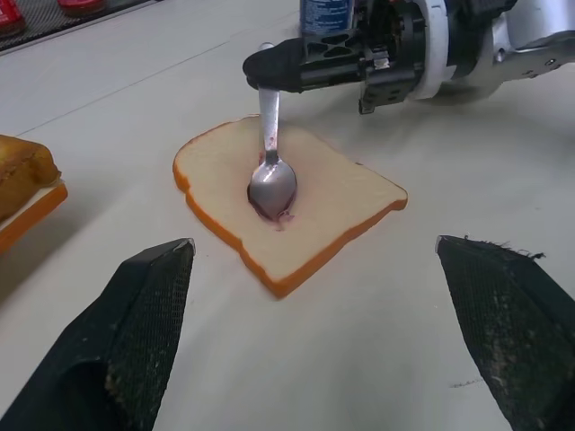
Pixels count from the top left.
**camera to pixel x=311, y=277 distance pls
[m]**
0.193

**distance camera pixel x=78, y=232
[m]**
0.211

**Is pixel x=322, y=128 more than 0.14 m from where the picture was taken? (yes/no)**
yes

